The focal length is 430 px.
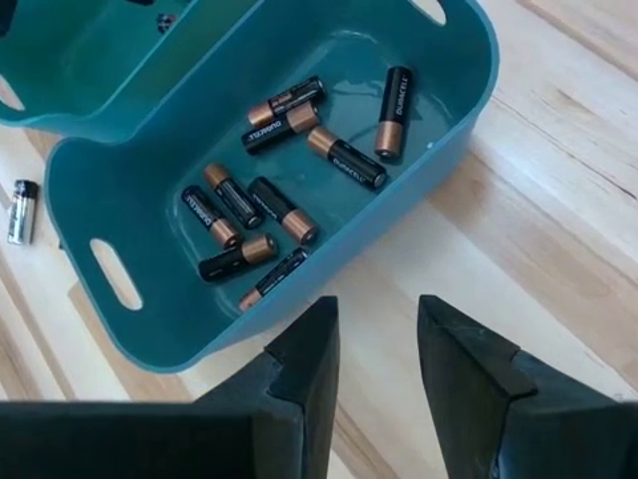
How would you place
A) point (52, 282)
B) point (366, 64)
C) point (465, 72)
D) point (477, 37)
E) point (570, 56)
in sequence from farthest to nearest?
1. point (52, 282)
2. point (366, 64)
3. point (570, 56)
4. point (465, 72)
5. point (477, 37)

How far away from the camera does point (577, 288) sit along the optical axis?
7.93 inches

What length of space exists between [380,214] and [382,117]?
0.08 m

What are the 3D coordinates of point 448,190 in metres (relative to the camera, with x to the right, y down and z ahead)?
(0.070, -0.026, 0.231)

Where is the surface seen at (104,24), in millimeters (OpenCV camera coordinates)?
(-169, -169, 345)

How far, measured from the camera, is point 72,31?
0.35m

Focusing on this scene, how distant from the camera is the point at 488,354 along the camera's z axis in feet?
0.23

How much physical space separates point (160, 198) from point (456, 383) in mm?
247

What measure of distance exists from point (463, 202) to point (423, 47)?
8.3cm

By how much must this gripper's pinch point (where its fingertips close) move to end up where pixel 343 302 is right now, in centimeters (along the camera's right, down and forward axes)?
(0.0, 1.6, 13.3)

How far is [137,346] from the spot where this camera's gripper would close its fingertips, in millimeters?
132

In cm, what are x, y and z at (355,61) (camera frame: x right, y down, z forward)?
(2.2, -10.6, 25.8)

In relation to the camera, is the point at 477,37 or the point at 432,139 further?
the point at 432,139

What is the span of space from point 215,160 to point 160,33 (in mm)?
119

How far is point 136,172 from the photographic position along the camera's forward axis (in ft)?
0.86

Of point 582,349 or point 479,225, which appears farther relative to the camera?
point 479,225

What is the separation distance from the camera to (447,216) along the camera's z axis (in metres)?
0.23

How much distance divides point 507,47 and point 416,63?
49 mm

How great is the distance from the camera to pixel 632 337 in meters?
0.19

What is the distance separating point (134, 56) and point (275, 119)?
14.5 centimetres

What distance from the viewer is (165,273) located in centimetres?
25.3

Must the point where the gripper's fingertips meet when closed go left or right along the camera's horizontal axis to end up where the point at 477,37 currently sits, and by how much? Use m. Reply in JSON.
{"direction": "right", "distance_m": 0.048}

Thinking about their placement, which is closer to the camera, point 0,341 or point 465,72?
point 465,72

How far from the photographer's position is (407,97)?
236mm

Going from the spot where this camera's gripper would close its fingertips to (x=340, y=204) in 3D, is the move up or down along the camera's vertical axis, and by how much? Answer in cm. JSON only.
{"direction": "up", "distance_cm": 4.0}

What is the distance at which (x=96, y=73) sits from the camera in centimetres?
33.9

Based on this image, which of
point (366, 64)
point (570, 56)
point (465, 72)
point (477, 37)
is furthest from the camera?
point (366, 64)
